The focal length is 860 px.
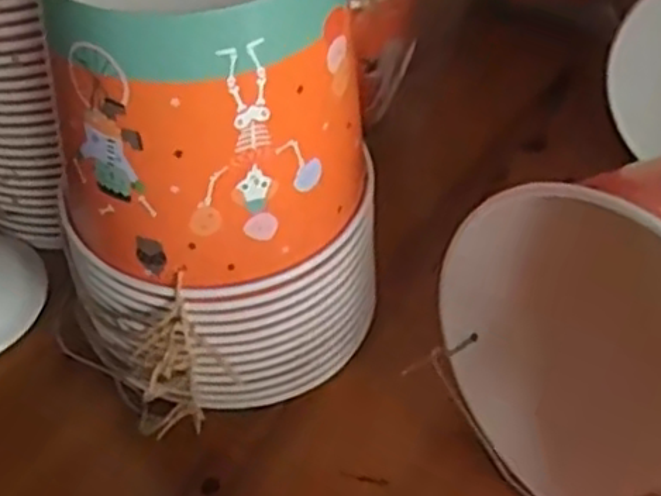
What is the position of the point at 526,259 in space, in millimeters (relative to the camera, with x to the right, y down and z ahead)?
(90, 5, 416)

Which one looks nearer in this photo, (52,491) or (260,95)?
(260,95)

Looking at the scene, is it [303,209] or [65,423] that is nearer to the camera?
[303,209]

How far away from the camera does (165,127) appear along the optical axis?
33.6 centimetres

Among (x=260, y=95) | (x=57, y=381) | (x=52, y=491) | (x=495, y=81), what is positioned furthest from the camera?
(x=495, y=81)

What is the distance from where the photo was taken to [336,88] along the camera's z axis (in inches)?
14.51

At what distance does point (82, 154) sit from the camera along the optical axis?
36.5 centimetres

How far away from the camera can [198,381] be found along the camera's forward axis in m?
0.428

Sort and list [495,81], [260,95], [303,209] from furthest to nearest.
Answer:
[495,81], [303,209], [260,95]

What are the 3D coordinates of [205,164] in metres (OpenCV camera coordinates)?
(-0.052, -0.034, 0.348)

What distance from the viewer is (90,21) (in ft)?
1.055

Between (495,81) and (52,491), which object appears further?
(495,81)

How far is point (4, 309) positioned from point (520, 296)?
0.941ft

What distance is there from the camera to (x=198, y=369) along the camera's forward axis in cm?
42.2

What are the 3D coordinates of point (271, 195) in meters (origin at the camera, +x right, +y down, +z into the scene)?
(-0.026, -0.023, 0.369)

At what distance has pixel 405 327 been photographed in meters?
0.481

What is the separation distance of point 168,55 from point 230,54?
0.024 meters

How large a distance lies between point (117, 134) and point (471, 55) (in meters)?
0.433

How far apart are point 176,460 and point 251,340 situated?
7.2 centimetres

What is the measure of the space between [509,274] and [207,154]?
0.161m

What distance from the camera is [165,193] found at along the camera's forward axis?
0.357 m

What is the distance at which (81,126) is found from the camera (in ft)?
1.172

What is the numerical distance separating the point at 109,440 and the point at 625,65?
0.366m
